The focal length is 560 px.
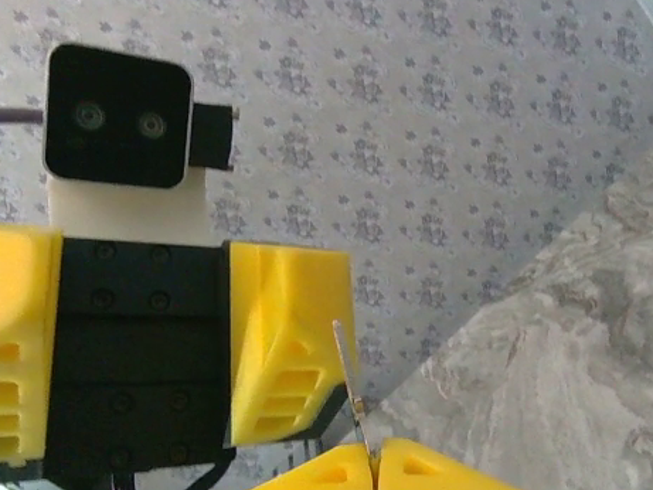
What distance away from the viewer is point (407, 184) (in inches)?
27.82

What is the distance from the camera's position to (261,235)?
0.701 meters

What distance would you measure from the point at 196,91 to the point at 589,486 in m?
0.564

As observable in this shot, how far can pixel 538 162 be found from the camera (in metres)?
0.718

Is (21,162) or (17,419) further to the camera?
(21,162)

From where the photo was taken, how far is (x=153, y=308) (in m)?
0.171

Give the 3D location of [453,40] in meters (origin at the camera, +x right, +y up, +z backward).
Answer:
(0.157, 0.251, -0.675)

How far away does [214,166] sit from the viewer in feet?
0.632

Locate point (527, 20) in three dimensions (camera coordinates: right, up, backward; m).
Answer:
(0.251, 0.280, -0.679)

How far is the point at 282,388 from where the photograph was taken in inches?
5.14

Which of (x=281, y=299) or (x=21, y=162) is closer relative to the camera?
(x=281, y=299)

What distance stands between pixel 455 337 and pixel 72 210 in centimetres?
56.3

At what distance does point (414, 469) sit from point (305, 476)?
16 millimetres

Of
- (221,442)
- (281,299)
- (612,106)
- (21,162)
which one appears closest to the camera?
(281,299)

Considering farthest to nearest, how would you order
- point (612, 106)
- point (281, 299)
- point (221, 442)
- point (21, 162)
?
point (612, 106), point (21, 162), point (221, 442), point (281, 299)

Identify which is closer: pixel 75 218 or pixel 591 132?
pixel 75 218

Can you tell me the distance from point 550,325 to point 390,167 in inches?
10.93

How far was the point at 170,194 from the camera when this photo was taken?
0.188 metres

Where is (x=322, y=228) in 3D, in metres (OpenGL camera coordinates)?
(-0.005, 0.020, -0.707)

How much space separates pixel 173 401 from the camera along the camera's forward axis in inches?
6.52

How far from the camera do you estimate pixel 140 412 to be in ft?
0.529

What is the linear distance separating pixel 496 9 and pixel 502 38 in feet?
0.117
